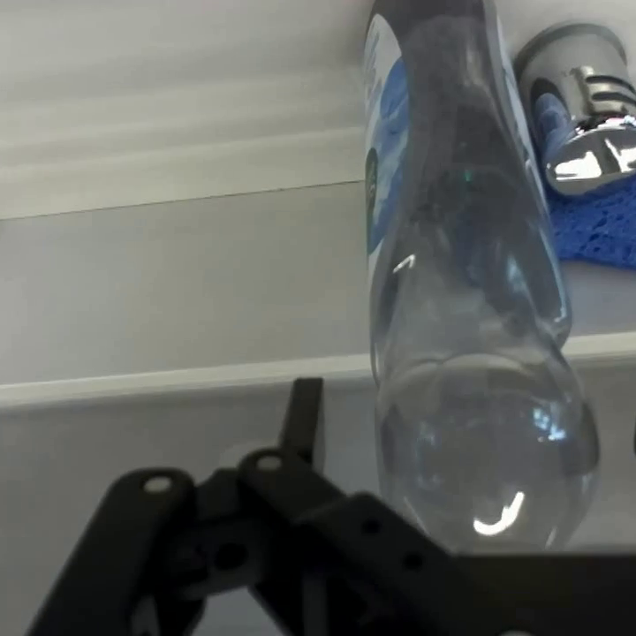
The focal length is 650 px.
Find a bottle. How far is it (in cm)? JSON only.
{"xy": [488, 451], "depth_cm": 14.6}
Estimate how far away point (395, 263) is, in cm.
16.5
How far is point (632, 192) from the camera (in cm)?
25.5
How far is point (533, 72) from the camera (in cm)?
25.6
